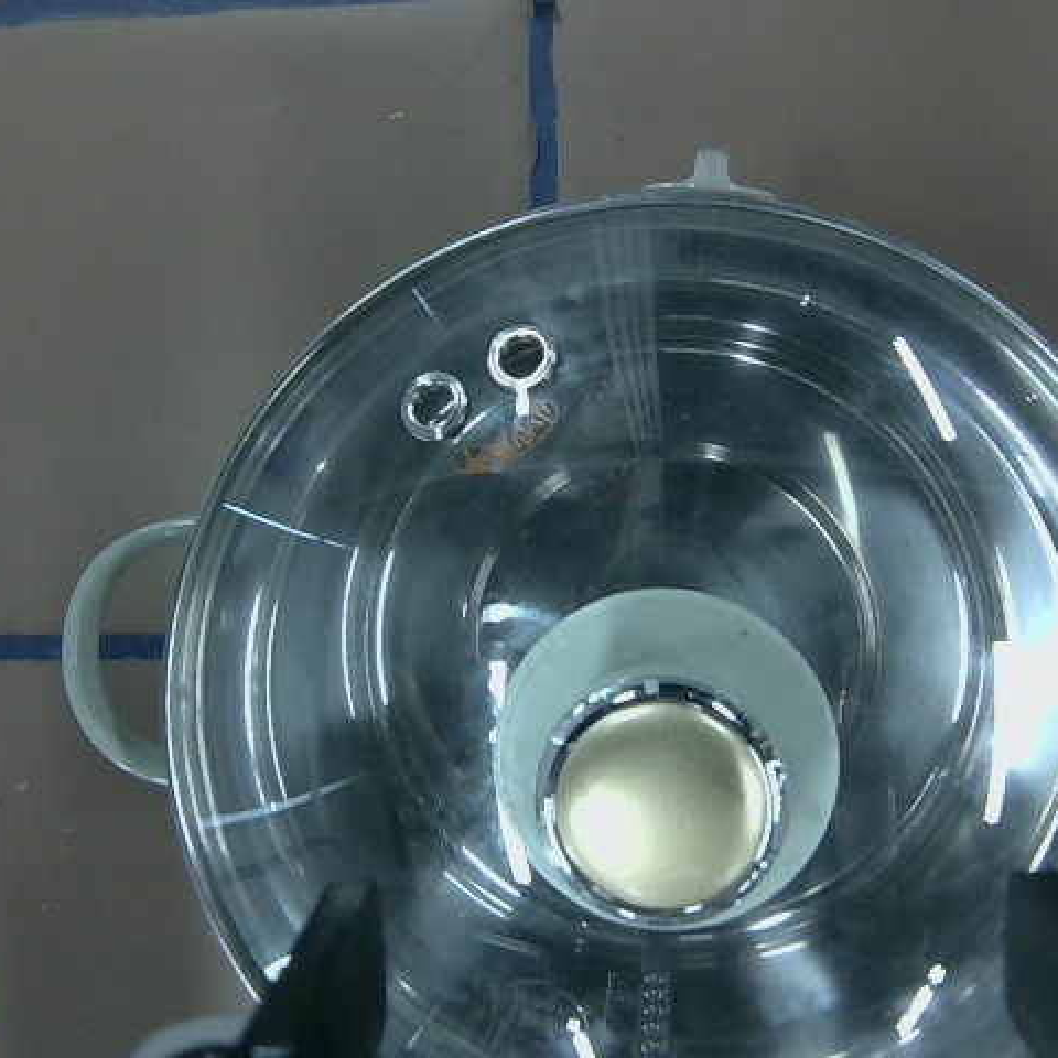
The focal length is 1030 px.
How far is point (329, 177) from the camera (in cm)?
37.4
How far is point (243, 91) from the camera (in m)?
0.374
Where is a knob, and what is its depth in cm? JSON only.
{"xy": [668, 812], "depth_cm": 17.8}
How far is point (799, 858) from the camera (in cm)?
20.0
